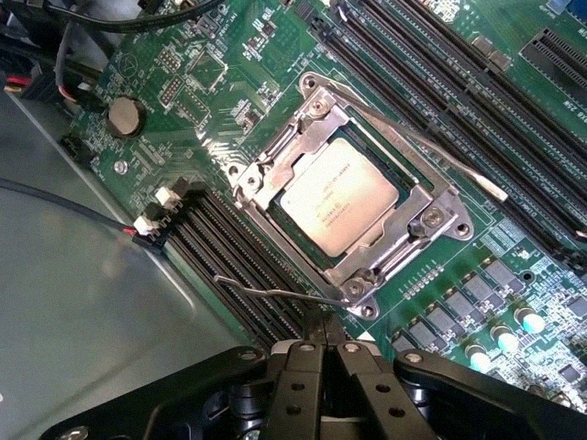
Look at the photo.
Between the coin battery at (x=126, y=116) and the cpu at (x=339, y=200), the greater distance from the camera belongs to the coin battery.
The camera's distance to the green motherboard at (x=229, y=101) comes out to 179mm.
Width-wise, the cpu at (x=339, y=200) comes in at 43mm.
